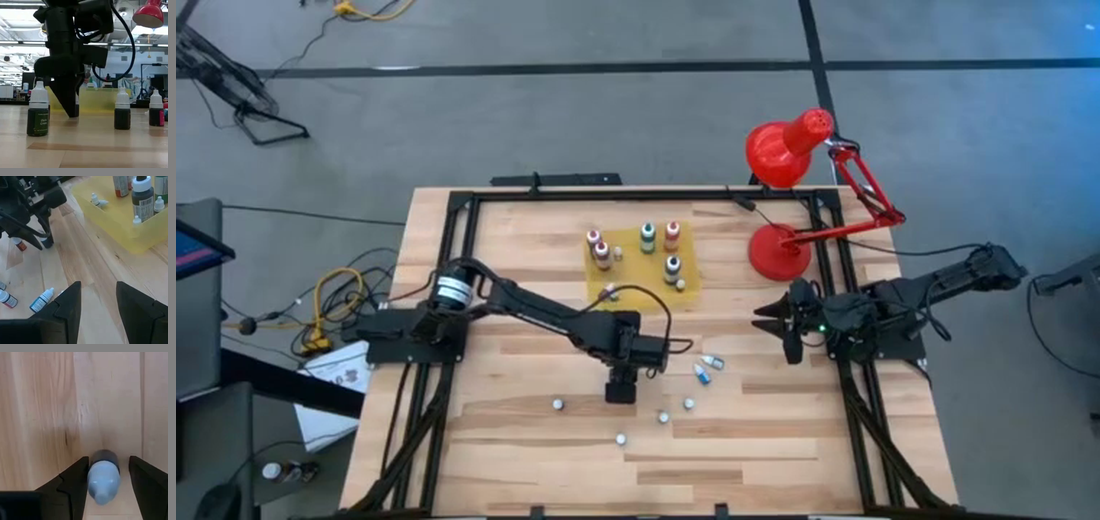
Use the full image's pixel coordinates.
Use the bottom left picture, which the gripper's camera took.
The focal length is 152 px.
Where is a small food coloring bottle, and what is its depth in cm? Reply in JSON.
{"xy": [103, 480], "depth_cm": 8.3}
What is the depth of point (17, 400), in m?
0.107
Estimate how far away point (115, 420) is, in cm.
10.4
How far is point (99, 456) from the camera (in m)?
0.102
